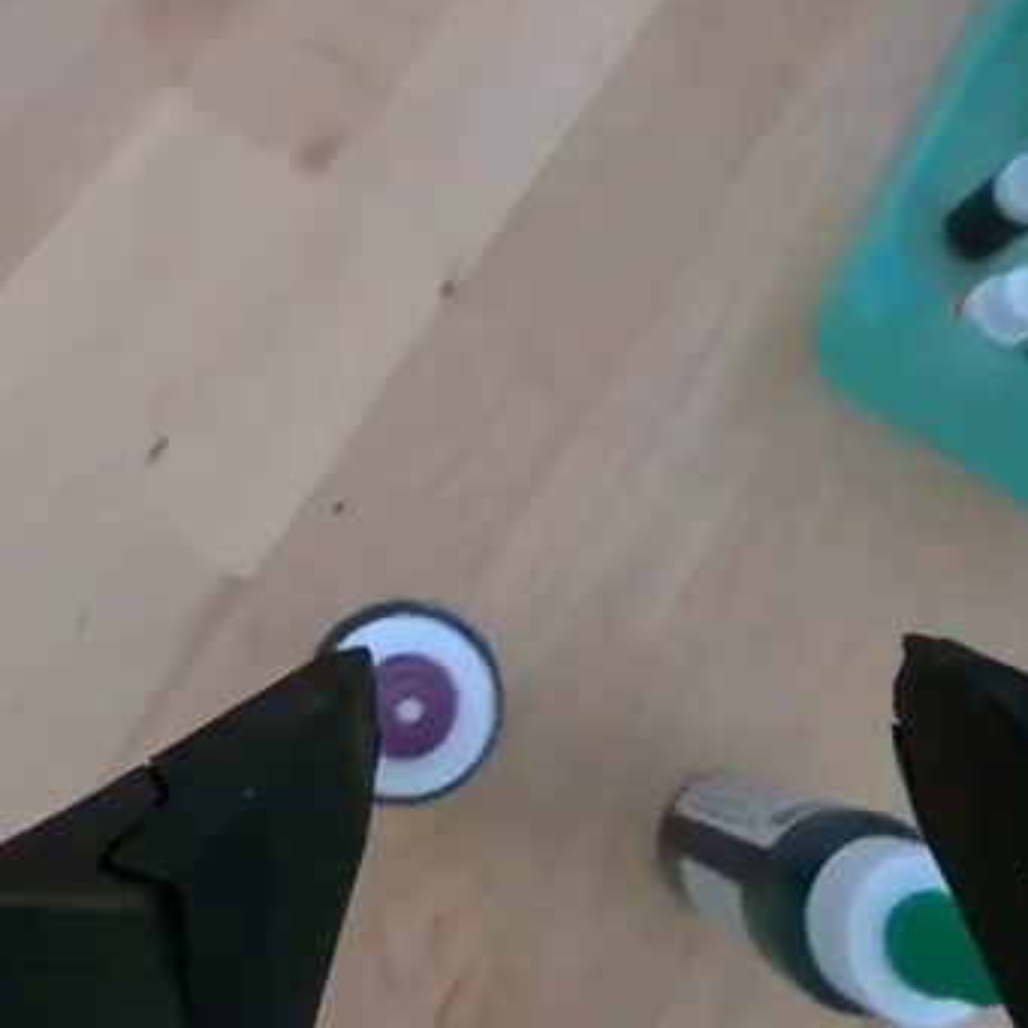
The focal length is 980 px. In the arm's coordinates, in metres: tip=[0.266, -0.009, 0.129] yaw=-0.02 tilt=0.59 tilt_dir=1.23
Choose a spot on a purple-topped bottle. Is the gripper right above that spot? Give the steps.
Purple-topped bottle: at (417, 694)
Where the gripper would land: (467, 686)
Gap right in the image ≈ -0.020 m
Gap up in the image ≈ -0.002 m
Image right, in the arm's axes = (cos(yaw), sin(yaw)) = (cos(-0.02), sin(-0.02)) = (1.000, -0.020)
Image up, in the arm's axes = (-sin(yaw), cos(yaw)) = (0.020, 1.000)
Move = gap right · image right + gap up · image up = -0.020 · (1.000, -0.020) + (-0.002) · (0.020, 1.000) = (-0.020, -0.002) m
Target = tip + move = (0.266, -0.009) + (-0.020, -0.002) = (0.246, -0.011) m
Length of the move = √((-0.020)² + (-0.002)²) = 0.02010 m
Lined up (within 0.02 m)? 0.02010 ≥ 0.02, so no
